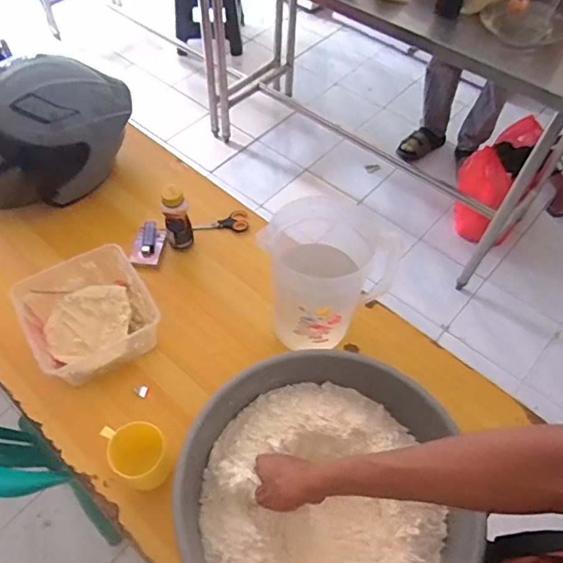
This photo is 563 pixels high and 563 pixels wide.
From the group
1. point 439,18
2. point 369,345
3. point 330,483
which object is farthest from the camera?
point 439,18

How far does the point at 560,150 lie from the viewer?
2249 mm

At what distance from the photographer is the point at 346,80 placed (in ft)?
7.923

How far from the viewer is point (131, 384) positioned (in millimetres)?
818

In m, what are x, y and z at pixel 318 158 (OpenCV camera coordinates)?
(0.174, -0.574, 2.324)

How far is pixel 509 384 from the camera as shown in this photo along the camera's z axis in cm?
170.7

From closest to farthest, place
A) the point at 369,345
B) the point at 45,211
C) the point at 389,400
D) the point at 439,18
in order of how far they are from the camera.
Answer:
the point at 389,400 < the point at 369,345 < the point at 45,211 < the point at 439,18

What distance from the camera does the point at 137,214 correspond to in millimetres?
1044

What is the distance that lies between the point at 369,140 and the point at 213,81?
2.570 ft

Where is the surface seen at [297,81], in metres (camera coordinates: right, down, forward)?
(0.079, -1.011, 2.517)

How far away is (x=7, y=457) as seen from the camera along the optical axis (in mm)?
879

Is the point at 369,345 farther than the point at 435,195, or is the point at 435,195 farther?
the point at 435,195

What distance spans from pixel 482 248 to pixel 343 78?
118.0cm

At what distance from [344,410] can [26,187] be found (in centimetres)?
79.2

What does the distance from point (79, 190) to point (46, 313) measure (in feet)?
1.019

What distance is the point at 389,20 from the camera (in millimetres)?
1398

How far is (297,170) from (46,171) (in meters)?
1.382

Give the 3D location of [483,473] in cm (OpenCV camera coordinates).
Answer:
(17.7, 16.9, 42.2)

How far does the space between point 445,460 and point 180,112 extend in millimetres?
2260

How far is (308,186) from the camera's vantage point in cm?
218.3

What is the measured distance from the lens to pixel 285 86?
89.05 inches

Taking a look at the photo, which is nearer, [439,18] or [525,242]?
[439,18]

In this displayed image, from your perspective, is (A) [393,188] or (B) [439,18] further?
(A) [393,188]
